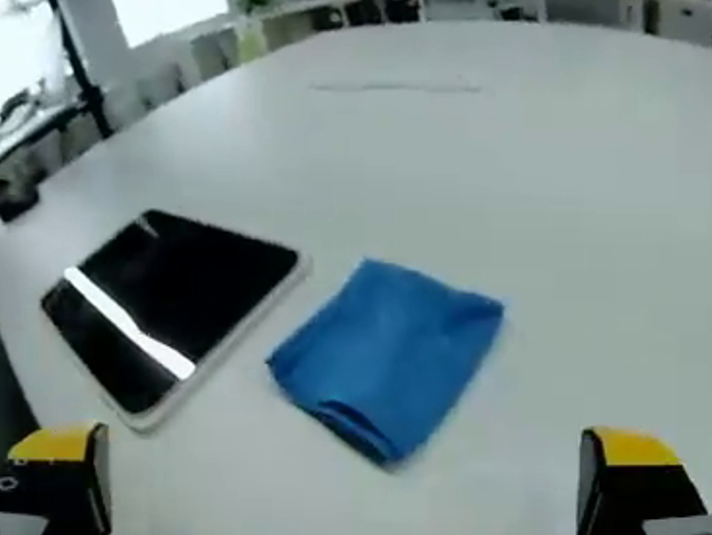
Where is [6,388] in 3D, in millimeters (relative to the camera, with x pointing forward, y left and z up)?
(230, 276, -102)

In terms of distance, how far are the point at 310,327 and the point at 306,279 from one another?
5.8 cm

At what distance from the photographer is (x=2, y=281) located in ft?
1.20

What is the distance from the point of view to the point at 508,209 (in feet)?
0.93

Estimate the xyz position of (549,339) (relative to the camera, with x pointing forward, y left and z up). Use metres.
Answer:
(0.194, -0.100, -0.038)

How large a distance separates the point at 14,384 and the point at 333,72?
0.70 m

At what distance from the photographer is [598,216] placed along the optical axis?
256 millimetres

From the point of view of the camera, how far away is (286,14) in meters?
3.51

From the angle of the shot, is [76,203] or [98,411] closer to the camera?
[98,411]

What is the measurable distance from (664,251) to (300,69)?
78.5 centimetres

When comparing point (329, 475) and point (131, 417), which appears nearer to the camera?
point (329, 475)

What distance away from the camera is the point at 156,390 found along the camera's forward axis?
0.678ft

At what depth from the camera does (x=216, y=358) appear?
0.729ft

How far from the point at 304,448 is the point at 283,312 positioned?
0.09 meters

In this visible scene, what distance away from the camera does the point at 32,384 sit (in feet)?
0.74

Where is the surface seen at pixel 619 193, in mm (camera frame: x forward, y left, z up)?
(272, -209, 55)

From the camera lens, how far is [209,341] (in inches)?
9.08

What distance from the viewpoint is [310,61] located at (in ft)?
2.77

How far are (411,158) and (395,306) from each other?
207 mm

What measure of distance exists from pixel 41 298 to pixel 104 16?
4.93 meters

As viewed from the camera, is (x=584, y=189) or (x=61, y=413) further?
(x=584, y=189)

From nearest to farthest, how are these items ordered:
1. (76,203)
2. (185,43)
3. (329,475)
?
1. (329,475)
2. (76,203)
3. (185,43)

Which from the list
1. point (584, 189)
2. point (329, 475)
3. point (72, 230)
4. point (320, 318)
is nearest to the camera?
point (329, 475)
